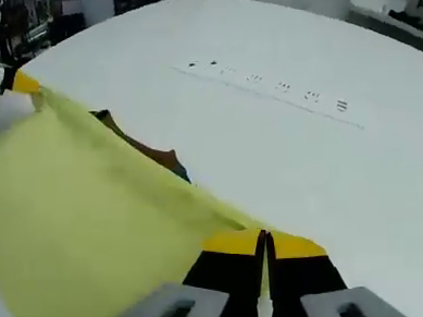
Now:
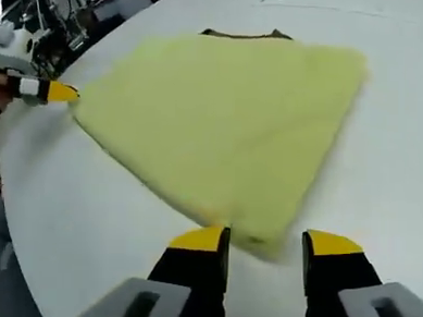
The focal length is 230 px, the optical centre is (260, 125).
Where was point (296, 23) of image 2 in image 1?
[213, 120]
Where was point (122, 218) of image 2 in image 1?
out of view
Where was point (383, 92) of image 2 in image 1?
hidden
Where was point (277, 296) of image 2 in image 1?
out of view
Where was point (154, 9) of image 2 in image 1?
[91, 33]
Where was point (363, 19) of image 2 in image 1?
[311, 124]
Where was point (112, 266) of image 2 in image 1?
out of view
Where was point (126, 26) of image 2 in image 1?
[57, 49]
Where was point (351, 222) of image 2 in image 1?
out of view
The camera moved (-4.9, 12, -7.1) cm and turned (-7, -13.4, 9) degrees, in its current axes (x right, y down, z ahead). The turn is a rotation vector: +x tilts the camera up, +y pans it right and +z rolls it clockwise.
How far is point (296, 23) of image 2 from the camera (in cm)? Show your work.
Same point in image 1: (213, 120)
Lens distortion: too large to triangulate
Depth by eye ≈ 31.6 cm
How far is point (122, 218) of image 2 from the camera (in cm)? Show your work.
Same point in image 1: out of view, so can't triangulate
Depth by eye ≈ 14.6 cm
